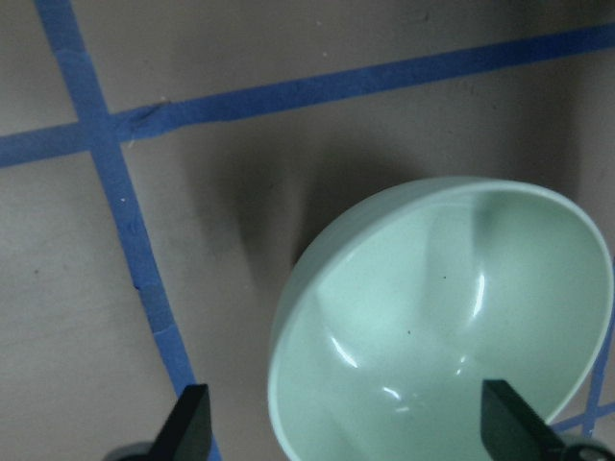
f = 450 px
To center the green bowl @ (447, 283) on the tool axis, the gripper moves 2.1 in to the right and 1.1 in up.
Depth-wise, along the approach, the green bowl lies in front of the fingers by 2.1 in.
